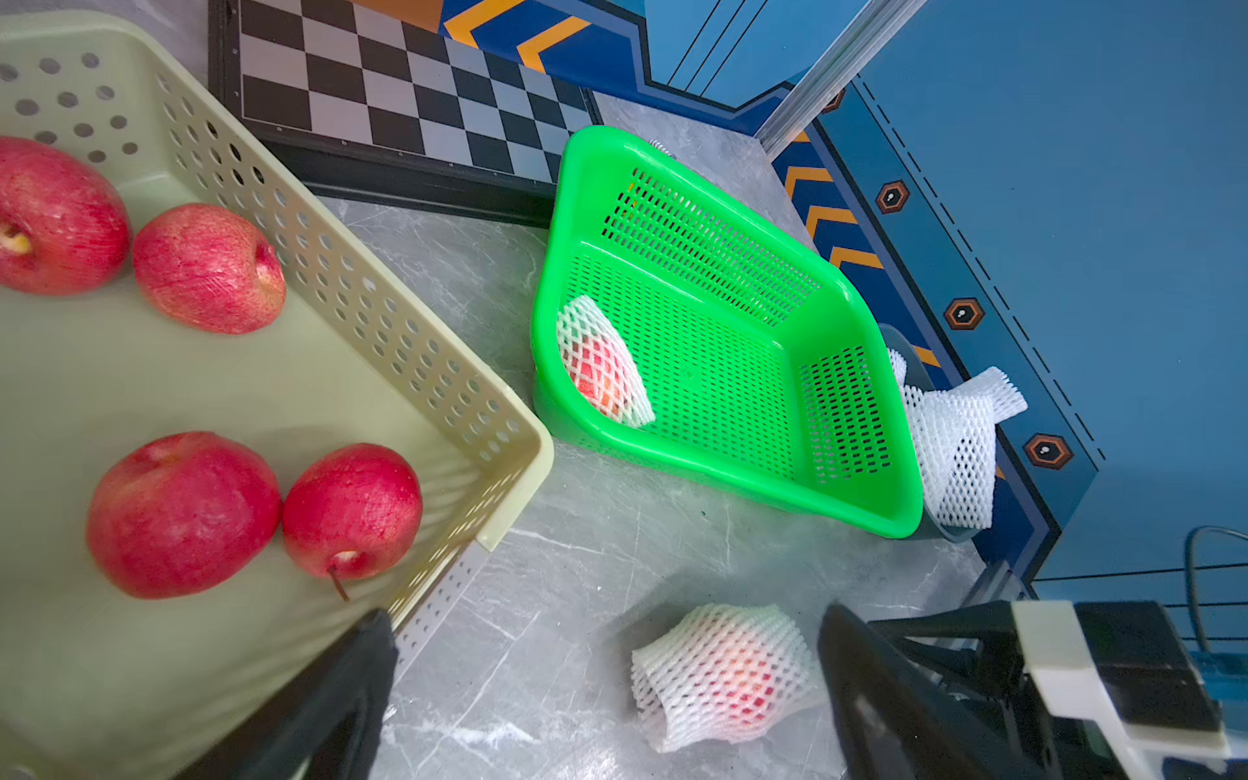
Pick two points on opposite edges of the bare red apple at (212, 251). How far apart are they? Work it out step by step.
Actual size ≈ 5.9 cm
Edge pixels: (202, 330), (218, 207)
Size in pixels = sqrt((218 - 202)^2 + (330 - 207)^2) = 124 px
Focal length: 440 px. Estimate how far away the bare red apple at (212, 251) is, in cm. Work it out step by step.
Depth = focal length * actual size / size in pixels = 440 * 5.9 / 124 = 20.9 cm
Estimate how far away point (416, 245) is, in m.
0.337
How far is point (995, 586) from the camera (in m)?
0.580
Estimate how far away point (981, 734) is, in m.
0.063
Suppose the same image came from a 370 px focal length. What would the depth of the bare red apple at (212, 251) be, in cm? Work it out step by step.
Depth = focal length * actual size / size in pixels = 370 * 5.9 / 124 = 17.6 cm
